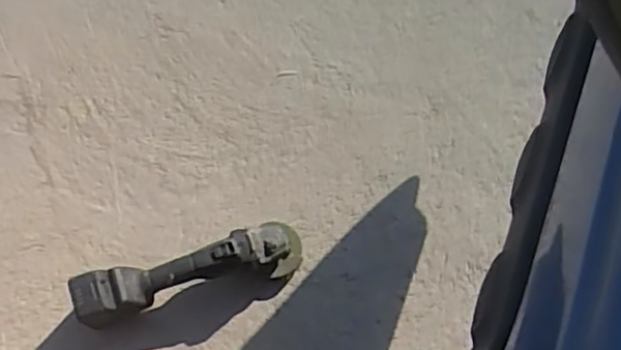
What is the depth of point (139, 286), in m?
1.08
